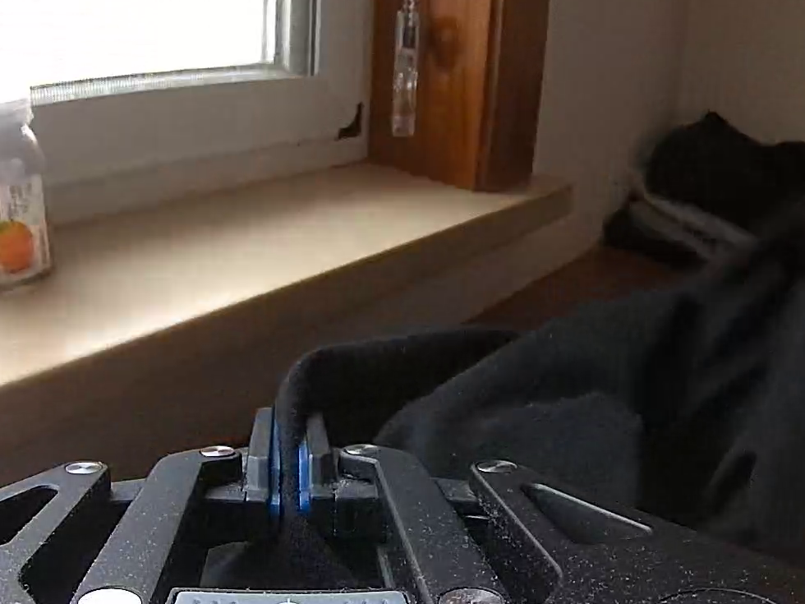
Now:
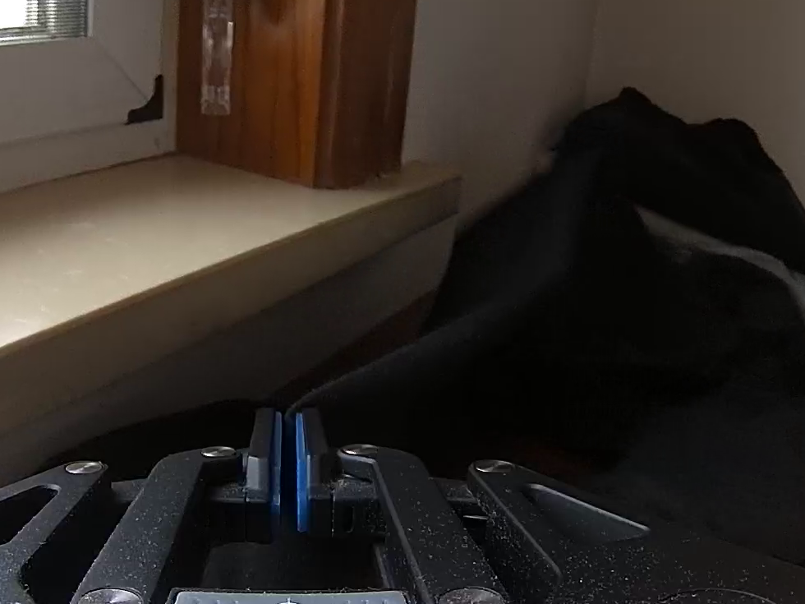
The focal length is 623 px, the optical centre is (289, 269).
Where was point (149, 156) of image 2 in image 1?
[351, 162]
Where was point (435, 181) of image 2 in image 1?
[554, 189]
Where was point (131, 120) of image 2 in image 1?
[340, 136]
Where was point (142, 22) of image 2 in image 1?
[348, 65]
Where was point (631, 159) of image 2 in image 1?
[708, 176]
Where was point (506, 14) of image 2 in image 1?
[607, 56]
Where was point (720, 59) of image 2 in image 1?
[790, 87]
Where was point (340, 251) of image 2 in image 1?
[493, 234]
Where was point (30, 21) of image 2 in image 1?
[269, 60]
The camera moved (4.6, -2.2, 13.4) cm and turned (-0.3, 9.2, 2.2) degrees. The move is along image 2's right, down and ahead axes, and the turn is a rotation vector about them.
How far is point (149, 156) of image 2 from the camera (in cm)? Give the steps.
Same point in image 1: (351, 162)
Lens distortion: small
Without the rotation = (351, 162) rotated by (0.3, -9.2, -2.2) degrees = (247, 159)
Parallax in x = 247 - 149 = 98 px
Pixels from centre = 247 - 289 = -42 px
Depth = (focal length * move right - pixels from centre * move ahead) / parallax = (623 * 4.6 - (-42) * 13.4) / 98 = (2865.8 - (-562.8)) / 98 = 3428.6 / 98 = 35.0 cm
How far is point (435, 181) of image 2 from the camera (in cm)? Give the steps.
Same point in image 1: (554, 189)
Lens distortion: too large to triangulate
Depth by eye ~ 34.8 cm
